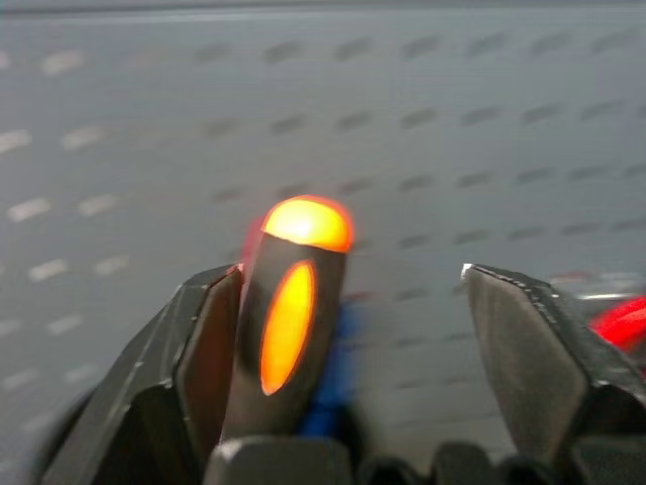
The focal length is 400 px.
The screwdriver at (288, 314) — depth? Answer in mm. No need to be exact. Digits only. 96
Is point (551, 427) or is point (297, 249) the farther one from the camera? point (297, 249)
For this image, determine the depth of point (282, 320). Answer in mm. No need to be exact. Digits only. 96
